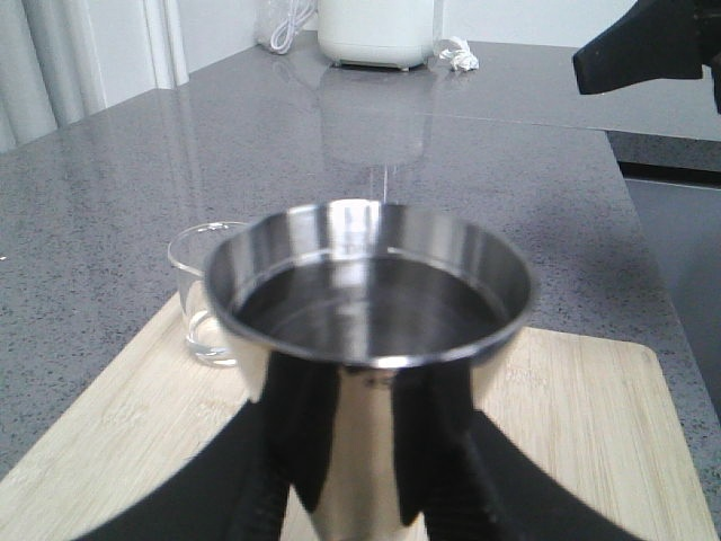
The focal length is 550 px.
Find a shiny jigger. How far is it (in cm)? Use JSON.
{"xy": [366, 312], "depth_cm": 10.1}
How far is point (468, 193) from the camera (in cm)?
53.0
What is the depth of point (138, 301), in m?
0.36
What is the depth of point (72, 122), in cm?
69.4
